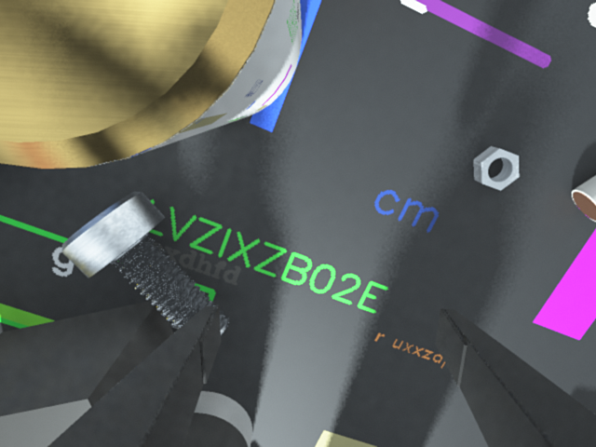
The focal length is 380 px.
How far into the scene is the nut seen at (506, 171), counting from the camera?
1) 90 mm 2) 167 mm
2
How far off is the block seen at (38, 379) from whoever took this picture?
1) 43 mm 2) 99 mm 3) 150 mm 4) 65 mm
3
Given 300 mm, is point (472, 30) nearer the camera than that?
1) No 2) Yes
2
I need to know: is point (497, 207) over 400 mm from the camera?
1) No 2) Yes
1
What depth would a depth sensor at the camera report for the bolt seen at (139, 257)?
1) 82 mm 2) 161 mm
2
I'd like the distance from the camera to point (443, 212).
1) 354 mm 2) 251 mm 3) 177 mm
3
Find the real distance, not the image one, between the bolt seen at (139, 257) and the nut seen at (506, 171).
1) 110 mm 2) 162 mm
2
